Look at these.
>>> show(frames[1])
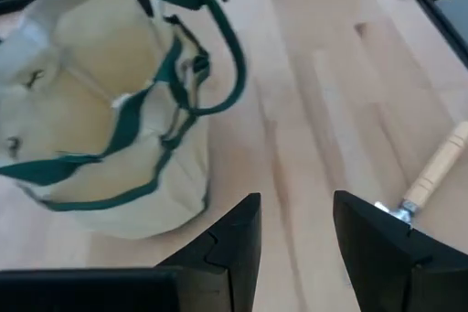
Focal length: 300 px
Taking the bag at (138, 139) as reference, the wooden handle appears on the right side in the photo.
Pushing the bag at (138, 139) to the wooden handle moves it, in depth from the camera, farther
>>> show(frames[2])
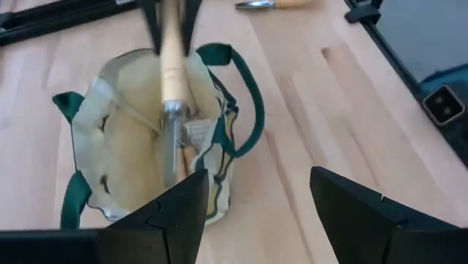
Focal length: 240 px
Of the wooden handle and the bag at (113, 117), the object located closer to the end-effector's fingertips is the wooden handle.
